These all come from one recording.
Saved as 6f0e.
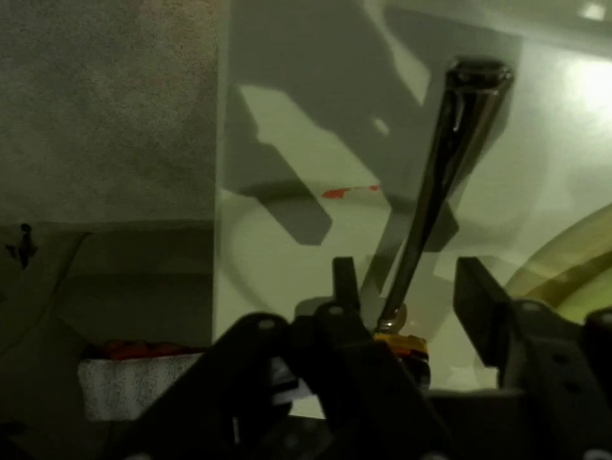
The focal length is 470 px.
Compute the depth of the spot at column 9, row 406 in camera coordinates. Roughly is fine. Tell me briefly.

1.60 m.

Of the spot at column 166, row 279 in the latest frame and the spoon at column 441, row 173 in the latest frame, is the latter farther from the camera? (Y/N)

N

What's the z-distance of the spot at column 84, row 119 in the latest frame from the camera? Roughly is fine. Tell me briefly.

1.53 m, roughly.

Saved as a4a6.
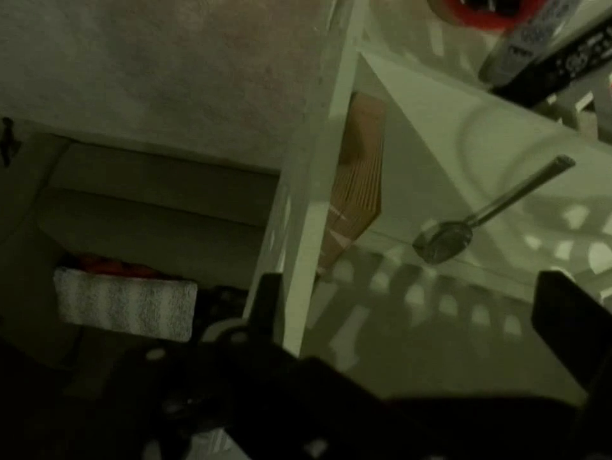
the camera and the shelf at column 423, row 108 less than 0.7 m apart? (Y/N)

Y

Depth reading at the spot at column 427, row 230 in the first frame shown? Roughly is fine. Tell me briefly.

About 0.17 m.

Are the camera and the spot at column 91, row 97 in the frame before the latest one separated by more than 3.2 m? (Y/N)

N

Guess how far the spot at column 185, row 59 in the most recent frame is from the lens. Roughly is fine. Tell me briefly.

It's roughly 1.42 m from the lens.

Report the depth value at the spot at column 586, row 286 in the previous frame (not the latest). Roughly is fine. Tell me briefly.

That's 0.18 m.

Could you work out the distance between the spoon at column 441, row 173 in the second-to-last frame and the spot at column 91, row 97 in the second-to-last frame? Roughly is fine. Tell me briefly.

I get 1.55 m.

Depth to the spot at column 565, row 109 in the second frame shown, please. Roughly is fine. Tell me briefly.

The spot at column 565, row 109 in the second frame shown sits about 0.68 m away.

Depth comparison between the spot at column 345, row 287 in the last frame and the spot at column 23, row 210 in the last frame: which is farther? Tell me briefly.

The spot at column 23, row 210 in the last frame lies farther out.

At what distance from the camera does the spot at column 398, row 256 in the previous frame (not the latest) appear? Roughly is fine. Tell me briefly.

Maybe 0.18 m.

